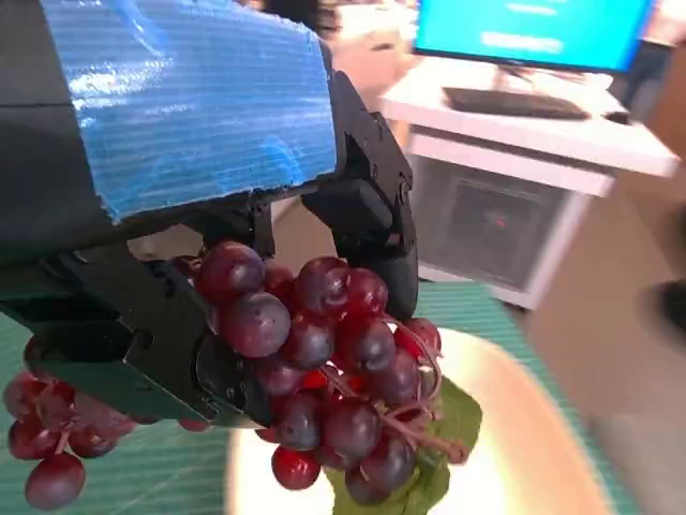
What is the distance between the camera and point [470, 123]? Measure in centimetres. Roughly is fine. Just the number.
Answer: 114
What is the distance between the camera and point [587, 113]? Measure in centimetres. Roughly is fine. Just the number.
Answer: 125
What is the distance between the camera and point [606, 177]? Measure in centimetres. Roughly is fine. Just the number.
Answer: 114
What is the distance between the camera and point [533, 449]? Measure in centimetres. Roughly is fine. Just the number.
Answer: 32
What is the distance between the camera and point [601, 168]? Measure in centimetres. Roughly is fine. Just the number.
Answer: 114
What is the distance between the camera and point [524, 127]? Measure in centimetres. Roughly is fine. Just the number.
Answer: 112
